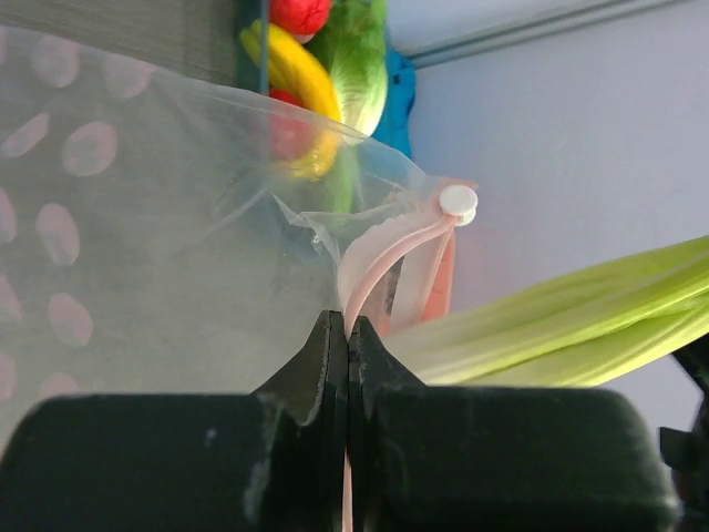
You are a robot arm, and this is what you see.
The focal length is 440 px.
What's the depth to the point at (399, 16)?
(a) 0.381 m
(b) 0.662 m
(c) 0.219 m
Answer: b
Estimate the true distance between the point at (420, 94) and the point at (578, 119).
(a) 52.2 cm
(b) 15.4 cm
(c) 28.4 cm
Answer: c
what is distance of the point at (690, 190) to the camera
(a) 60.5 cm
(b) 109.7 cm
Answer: a
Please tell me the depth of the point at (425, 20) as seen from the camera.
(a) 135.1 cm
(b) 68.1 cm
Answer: b
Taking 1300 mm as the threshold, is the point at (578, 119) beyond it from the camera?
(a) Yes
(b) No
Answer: b
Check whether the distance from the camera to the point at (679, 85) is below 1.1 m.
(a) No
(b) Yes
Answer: b
